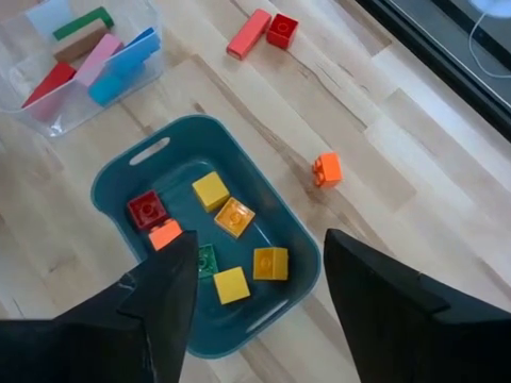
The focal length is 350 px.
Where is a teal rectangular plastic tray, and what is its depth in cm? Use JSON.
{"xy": [192, 148], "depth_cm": 39.1}
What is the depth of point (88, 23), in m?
0.434
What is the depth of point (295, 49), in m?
0.464
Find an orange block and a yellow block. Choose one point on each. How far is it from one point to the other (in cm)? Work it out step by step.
Orange block: at (327, 170), depth ≈ 38.3 cm
Yellow block: at (230, 280), depth ≈ 34.7 cm
Gap across the image ≈ 15.4 cm
Depth gap = 38.3 − 34.7 = 3.6 cm
Distance = √(gap across the image² + depth gap²) = √(15.4² + 3.6²) = 15.8 cm
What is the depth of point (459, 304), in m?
0.062
